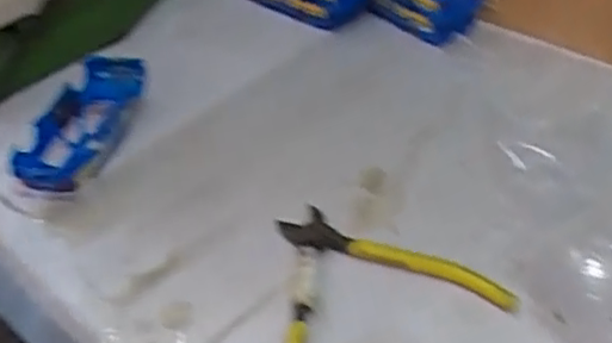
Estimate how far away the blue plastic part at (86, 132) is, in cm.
53.2
